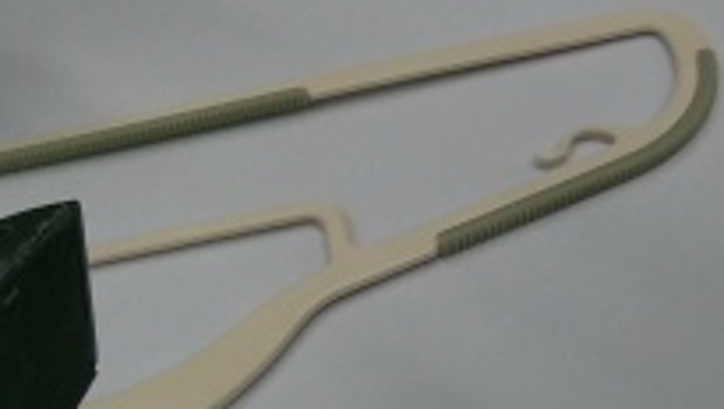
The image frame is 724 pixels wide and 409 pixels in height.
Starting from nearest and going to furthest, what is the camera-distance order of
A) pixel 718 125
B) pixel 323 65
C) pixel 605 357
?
1. pixel 605 357
2. pixel 718 125
3. pixel 323 65

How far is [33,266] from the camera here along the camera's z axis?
80mm

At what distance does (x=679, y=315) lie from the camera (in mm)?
191

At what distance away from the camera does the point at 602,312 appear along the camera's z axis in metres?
0.194

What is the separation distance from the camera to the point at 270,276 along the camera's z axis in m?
0.213

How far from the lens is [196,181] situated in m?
0.241

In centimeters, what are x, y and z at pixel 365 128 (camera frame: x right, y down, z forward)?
(0.1, -2.5, 24.9)

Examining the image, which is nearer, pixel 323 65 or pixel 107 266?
pixel 107 266

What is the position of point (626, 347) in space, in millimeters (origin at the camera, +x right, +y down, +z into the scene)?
(64, 34, 187)

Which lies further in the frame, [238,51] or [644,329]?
[238,51]

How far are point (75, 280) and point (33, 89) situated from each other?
0.220 metres

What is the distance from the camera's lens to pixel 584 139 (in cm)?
23.5

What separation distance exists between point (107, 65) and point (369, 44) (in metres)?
0.100

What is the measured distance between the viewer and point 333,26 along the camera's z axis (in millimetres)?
289

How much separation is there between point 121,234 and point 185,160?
0.110 feet

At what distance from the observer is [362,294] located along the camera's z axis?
20.5cm

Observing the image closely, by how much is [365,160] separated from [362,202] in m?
0.018

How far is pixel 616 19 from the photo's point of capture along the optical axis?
0.888 feet

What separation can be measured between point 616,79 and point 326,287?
0.121 m

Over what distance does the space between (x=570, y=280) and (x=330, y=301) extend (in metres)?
0.063

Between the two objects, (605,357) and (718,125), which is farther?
(718,125)

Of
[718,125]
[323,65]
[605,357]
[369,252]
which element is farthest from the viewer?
[323,65]

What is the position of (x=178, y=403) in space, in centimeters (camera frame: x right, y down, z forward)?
(-4.5, 4.9, 18.7)
